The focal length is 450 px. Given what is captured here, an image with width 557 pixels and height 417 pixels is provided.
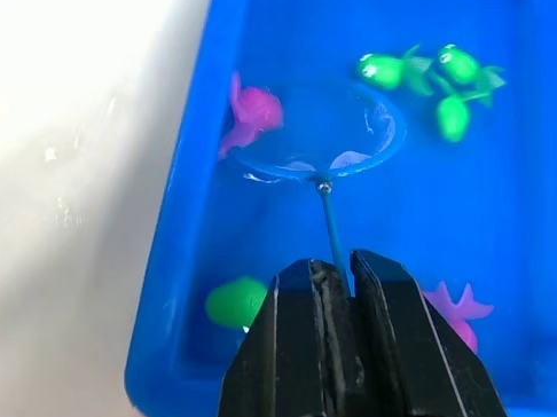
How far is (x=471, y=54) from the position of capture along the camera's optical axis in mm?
232

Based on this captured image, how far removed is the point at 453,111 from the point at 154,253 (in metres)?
0.153

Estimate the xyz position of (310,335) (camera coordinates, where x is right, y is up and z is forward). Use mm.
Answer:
(5, -18, 63)

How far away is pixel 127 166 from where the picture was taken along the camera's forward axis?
0.190m

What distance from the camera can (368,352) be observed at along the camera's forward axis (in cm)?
6.6

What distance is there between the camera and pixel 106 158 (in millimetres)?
189

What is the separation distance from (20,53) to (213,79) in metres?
0.089

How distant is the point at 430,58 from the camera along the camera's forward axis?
0.224 m

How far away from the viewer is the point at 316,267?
0.270 feet

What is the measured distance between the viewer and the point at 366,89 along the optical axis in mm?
205

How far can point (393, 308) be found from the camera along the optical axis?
66 millimetres

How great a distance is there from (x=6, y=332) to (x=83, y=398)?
3.5 cm

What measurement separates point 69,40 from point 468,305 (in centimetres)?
20.4

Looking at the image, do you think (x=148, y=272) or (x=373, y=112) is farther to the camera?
(x=373, y=112)

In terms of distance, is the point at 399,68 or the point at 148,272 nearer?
the point at 148,272

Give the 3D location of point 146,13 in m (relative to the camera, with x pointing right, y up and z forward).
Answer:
(-0.060, 0.089, 0.212)

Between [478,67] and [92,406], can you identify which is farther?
[478,67]

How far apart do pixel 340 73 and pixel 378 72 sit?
0.018m

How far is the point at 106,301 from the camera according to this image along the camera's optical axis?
0.171 m

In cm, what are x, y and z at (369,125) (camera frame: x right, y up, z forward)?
(4.0, 3.7, 19.8)

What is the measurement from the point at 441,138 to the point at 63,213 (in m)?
0.169
